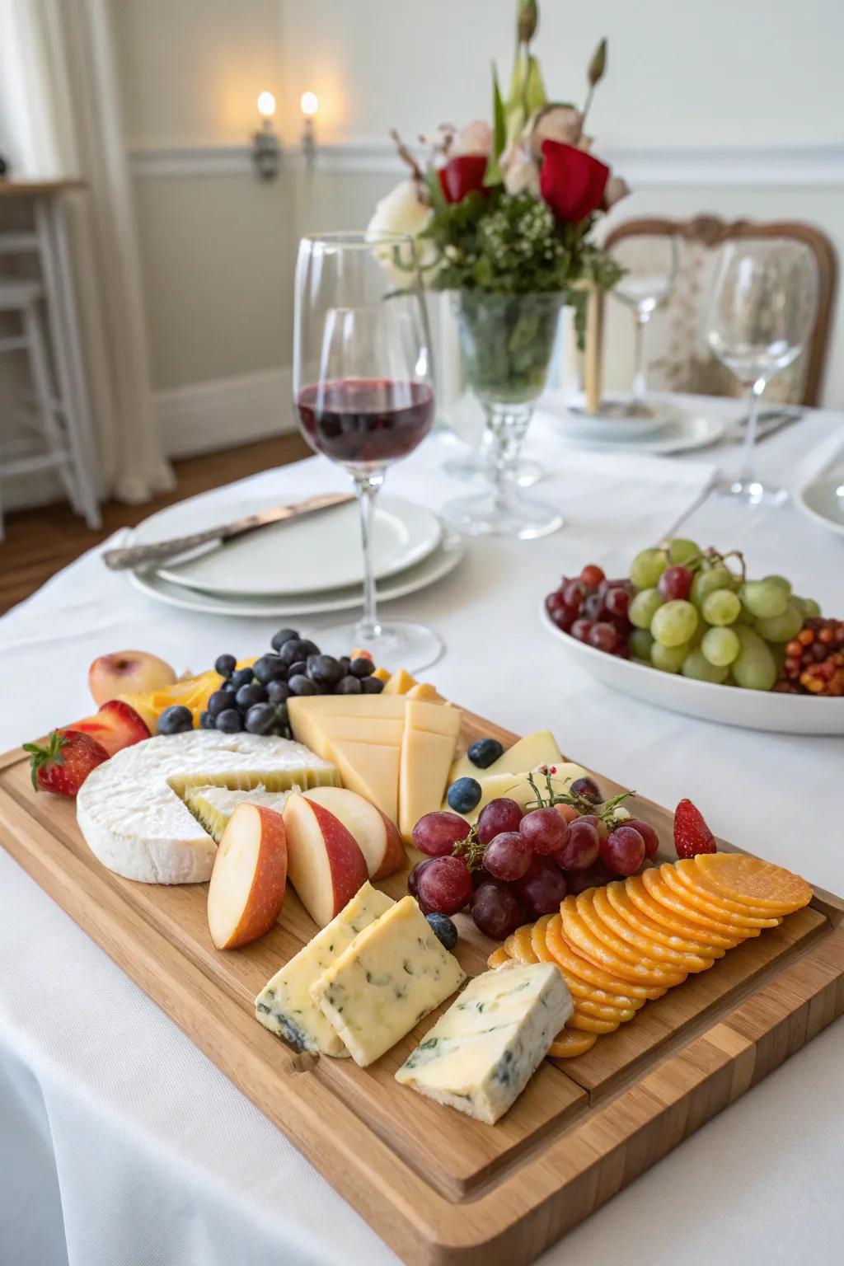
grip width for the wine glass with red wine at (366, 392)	8 centimeters
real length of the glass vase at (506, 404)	16 centimeters
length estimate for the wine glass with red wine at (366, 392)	24 centimeters
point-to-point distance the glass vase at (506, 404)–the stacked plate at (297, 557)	19 centimeters
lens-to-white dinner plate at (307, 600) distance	93 centimeters
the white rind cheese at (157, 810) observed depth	69 centimeters
